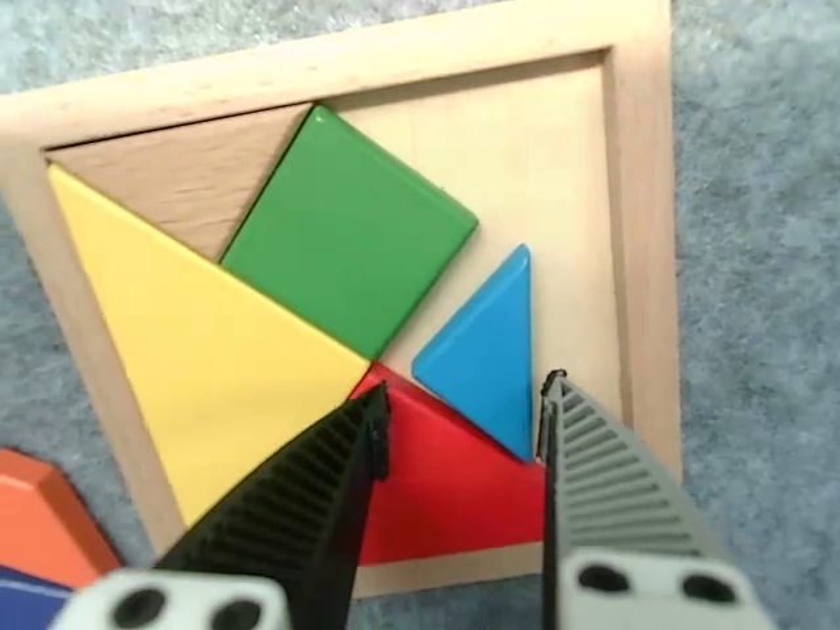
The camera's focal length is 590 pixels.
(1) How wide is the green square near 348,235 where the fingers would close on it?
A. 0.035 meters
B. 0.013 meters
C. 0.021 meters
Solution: A. 0.035 meters
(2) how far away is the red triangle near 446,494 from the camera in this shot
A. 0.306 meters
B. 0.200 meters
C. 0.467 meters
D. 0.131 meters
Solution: D. 0.131 meters
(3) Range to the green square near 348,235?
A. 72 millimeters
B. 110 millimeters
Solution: B. 110 millimeters
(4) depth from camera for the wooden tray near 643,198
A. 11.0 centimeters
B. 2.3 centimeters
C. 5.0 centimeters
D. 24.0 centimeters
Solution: A. 11.0 centimeters
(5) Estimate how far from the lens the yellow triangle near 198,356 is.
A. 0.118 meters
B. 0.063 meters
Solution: A. 0.118 meters
